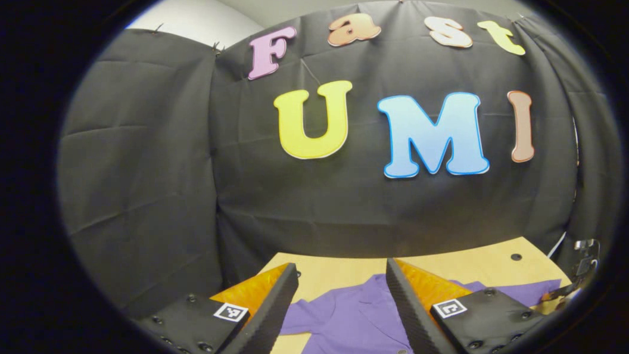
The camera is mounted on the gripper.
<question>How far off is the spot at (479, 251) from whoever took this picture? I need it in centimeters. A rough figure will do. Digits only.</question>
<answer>51</answer>
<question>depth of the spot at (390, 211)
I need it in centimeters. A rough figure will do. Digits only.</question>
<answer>67</answer>
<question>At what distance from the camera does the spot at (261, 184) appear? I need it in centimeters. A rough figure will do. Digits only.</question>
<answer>89</answer>
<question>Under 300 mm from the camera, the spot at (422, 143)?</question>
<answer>nope</answer>
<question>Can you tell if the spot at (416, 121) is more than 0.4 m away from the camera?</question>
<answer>yep</answer>
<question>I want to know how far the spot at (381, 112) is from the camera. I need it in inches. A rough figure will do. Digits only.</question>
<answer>25</answer>
